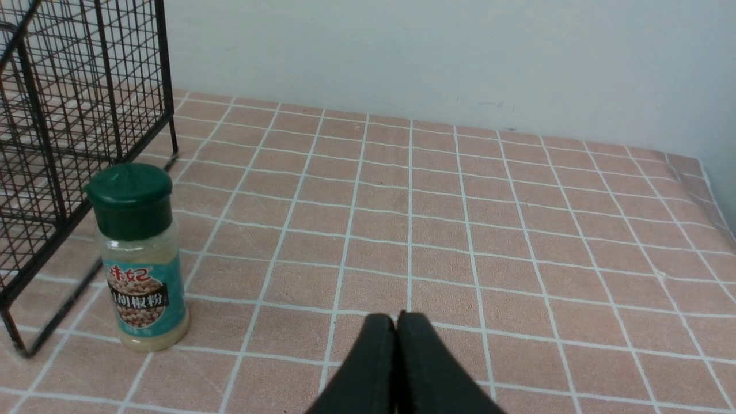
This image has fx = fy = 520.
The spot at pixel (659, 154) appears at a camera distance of 58 centimeters.
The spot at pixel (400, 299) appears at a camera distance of 35 centimeters.
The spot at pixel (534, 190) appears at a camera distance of 49 centimeters.
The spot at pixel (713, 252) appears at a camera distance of 44 centimeters.
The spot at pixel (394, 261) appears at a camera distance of 38 centimeters.
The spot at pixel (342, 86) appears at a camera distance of 58 centimeters.
